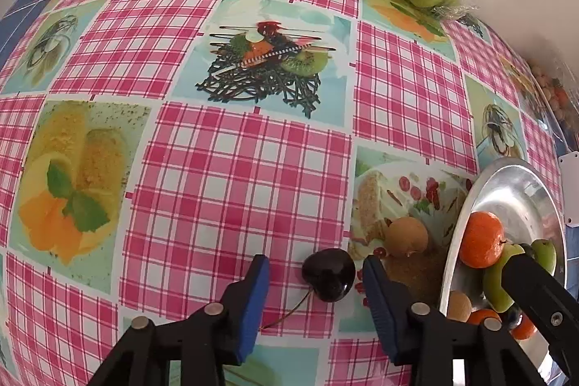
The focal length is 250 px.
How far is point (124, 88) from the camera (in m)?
0.122
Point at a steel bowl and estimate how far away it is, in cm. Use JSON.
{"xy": [517, 182], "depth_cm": 17.7}
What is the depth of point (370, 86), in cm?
17.2
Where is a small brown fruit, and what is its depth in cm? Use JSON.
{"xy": [407, 237], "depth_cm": 13.1}
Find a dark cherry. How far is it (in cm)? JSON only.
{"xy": [328, 274], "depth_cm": 11.7}
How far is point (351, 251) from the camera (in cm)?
14.2
